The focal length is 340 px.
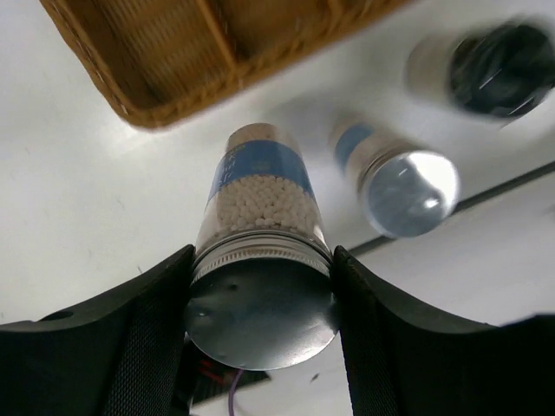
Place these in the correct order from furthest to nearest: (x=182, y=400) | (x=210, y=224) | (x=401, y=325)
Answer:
(x=182, y=400)
(x=210, y=224)
(x=401, y=325)

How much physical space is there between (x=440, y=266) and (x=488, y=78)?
24.0 cm

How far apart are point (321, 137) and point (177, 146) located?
145mm

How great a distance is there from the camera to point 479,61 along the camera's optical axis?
0.213m

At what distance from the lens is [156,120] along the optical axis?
0.896 feet

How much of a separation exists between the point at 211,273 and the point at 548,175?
391 millimetres

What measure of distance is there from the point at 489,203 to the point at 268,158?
30.1 centimetres

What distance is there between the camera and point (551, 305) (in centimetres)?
41.7

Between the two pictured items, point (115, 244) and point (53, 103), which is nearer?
point (53, 103)

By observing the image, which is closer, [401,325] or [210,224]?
[401,325]

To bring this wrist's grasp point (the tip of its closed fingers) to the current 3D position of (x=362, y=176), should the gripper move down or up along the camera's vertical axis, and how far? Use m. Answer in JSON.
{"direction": "up", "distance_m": 0.039}

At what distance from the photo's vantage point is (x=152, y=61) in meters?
0.304

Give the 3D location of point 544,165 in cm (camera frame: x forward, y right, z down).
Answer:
(35.1, 27.8, -4.8)

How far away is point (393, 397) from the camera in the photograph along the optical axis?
72 mm

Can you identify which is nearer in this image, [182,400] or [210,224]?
[210,224]

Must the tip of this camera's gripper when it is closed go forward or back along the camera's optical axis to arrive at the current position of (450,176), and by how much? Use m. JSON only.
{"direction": "forward", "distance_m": 0.053}

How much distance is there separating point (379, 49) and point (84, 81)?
0.910 feet

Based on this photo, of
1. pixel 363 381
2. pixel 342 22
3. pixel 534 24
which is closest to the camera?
pixel 363 381

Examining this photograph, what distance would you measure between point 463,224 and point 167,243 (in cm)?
33.1

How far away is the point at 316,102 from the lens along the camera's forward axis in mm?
328

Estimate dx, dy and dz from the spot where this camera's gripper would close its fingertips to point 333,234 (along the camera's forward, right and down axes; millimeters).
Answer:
(234, 69, 9)

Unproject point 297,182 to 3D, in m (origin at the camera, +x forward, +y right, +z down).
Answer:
(0.160, 0.009, -0.013)

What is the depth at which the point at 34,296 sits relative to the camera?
16.44 inches

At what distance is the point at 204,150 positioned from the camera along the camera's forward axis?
34.6 cm

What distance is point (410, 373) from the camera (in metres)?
0.061

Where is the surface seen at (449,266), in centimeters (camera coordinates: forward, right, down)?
(39.5, 20.1, 6.5)

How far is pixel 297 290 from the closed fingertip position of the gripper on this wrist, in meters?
0.038
